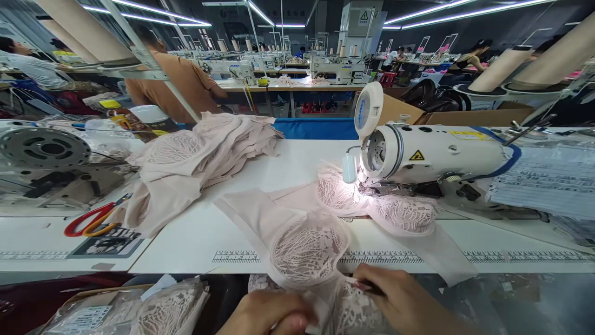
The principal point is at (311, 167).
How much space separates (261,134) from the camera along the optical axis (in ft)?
1.590

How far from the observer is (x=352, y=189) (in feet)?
1.249

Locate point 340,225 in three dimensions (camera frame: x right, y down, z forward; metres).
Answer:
(0.065, 0.172, 0.328)

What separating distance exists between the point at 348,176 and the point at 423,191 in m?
0.301

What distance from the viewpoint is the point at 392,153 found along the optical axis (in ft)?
0.663

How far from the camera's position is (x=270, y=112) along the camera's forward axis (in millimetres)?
2006

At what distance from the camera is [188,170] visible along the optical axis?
12.60 inches

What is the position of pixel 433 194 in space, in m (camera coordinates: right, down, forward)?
(0.346, 0.100, 0.416)

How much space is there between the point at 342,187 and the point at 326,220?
10.9cm

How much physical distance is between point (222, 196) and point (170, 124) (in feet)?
1.124

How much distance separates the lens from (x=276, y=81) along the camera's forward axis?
152.6 centimetres

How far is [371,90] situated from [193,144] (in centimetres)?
39.5

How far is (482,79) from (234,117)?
26.93 inches

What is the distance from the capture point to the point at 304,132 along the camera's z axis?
84.3 cm

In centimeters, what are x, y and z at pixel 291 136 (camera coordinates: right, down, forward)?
(-11.1, -23.4, 83.8)

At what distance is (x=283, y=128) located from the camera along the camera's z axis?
818mm

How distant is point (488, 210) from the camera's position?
0.358 meters

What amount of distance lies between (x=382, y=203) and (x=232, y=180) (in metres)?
0.416
